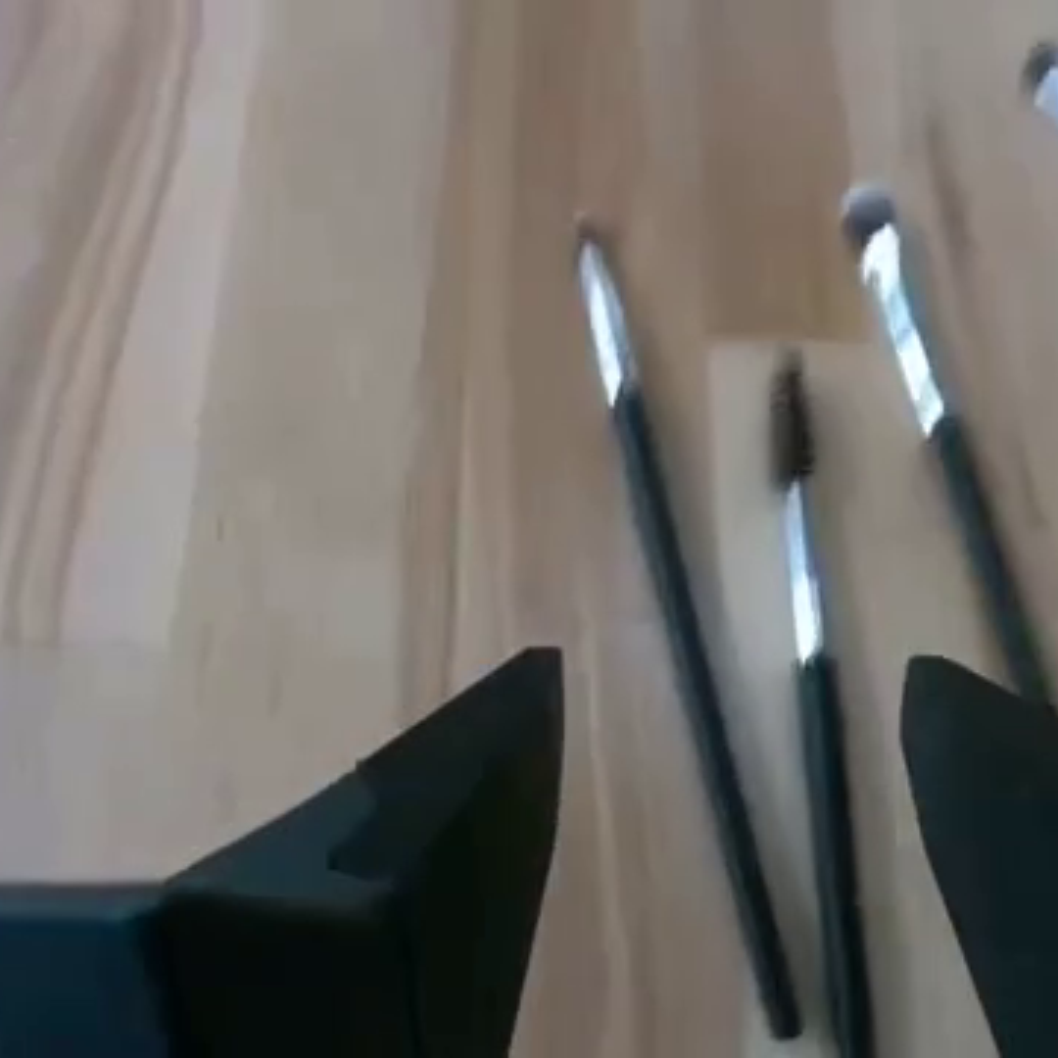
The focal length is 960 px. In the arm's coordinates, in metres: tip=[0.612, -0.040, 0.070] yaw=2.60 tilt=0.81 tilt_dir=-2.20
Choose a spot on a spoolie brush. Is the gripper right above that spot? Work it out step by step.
Spoolie brush: pixel (809, 677)
Spot straight below the gripper: (708, 782)
Offset right in the image ≈ 0.017 m
Offset up in the image ≈ 0.017 m
Image right, in the arm's axes = (cos(yaw), sin(yaw)) = (cos(2.60), sin(2.60)) = (-0.857, 0.516)
Image up, in the arm's axes = (-sin(yaw), cos(yaw)) = (-0.516, -0.857)
Move = offset right × image right + offset up × image up = 0.017 × (-0.857, 0.516) + 0.017 × (-0.516, -0.857) = (-0.023, -0.006) m
Target = tip + move = (0.612, -0.040) + (-0.023, -0.006) = (0.589, -0.046) m
Length of the move = √((-0.023)² + (-0.006)²) = 0.024 m
Lined up (within 0.02 m)? 0.024 ≥ 0.02, so no
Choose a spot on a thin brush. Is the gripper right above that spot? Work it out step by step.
Thin brush: pixel (677, 621)
Spot straight below the gripper: (708, 782)
Offset right in the image ≈ -0.005 m
Offset up in the image ≈ 0.026 m
Image right, in the arm's axes = (cos(yaw), sin(yaw)) = (cos(2.60), sin(2.60)) = (-0.857, 0.516)
Image up, in the arm's axes = (-sin(yaw), cos(yaw)) = (-0.516, -0.857)
Move = offset right × image right + offset up × image up = -0.005 × (-0.857, 0.516) + 0.026 × (-0.516, -0.857) = (-0.009, -0.025) m
Target = tip + move = (0.612, -0.040) + (-0.009, -0.025) = (0.603, -0.065) m
Length of the move = √((-0.009)² + (-0.025)²) = 0.027 m
Lined up (within 0.02 m)? 0.027 ≥ 0.02, so no
